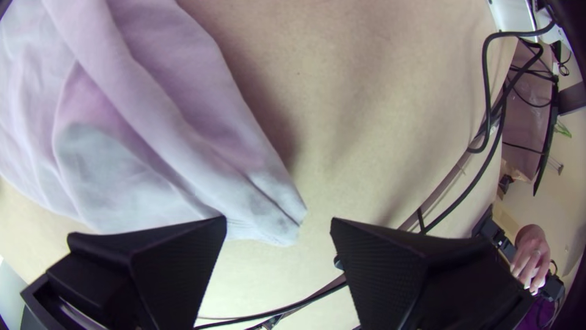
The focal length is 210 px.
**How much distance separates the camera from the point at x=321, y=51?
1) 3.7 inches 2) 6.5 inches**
1

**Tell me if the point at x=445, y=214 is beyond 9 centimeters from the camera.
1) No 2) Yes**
2

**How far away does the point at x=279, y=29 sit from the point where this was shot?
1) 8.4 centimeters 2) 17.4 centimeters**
1

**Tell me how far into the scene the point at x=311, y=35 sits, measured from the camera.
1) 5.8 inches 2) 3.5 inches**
2

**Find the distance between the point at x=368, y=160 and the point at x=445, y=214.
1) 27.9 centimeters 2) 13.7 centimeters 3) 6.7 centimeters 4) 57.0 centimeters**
2

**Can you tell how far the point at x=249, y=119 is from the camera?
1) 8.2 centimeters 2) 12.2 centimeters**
1

